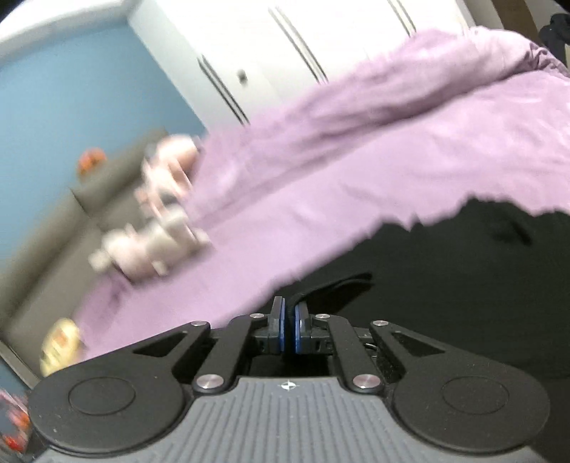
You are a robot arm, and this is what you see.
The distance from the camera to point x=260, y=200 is 30.5 inches.
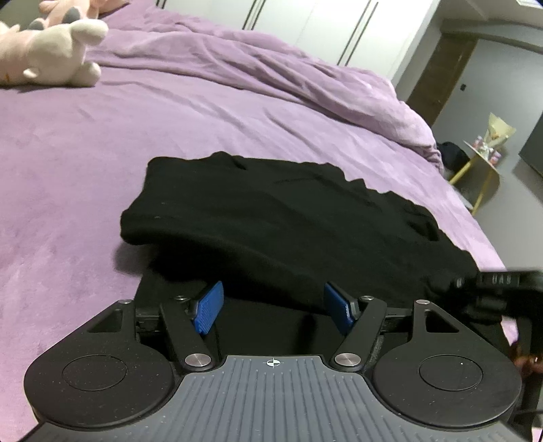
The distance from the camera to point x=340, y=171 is 14.9 inches.
